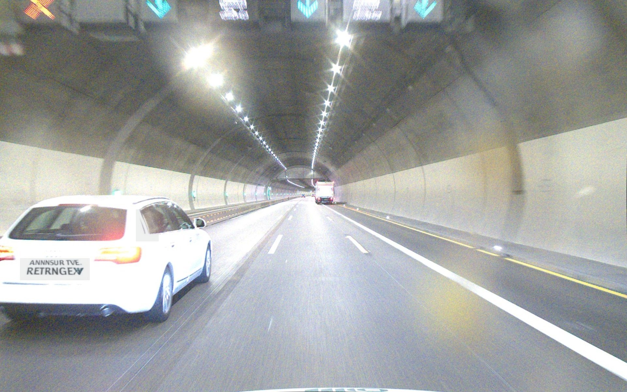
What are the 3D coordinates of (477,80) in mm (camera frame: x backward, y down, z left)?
(-16757, -3399, -5042)

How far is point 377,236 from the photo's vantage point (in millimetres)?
19951

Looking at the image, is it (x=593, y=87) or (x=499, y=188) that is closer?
(x=593, y=87)

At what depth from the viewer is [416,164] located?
31.3 meters

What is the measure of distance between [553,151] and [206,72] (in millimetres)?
18193

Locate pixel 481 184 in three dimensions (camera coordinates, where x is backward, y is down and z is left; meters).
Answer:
(-20.61, -0.33, -6.35)

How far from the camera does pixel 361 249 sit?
15.1 metres

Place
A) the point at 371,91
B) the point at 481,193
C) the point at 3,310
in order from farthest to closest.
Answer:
1. the point at 371,91
2. the point at 481,193
3. the point at 3,310

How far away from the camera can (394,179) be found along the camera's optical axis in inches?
1566

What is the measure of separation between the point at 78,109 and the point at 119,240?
1766cm

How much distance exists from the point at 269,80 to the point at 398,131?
27.3 feet

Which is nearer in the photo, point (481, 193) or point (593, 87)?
point (593, 87)

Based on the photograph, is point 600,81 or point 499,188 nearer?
point 600,81

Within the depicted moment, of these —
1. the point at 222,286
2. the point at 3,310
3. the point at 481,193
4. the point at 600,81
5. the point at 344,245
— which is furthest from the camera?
the point at 481,193

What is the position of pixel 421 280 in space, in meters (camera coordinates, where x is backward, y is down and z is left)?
(-9.85, 1.55, -1.91)

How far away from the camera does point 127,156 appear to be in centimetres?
2846

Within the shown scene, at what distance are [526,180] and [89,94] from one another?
16.1 metres

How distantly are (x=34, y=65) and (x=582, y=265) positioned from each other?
16.0m

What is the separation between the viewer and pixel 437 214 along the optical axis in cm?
2636

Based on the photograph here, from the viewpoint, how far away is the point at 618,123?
11.4 metres

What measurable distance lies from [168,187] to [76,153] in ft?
53.8

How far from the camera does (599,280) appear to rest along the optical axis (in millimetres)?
9478

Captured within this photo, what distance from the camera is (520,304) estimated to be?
7668 mm
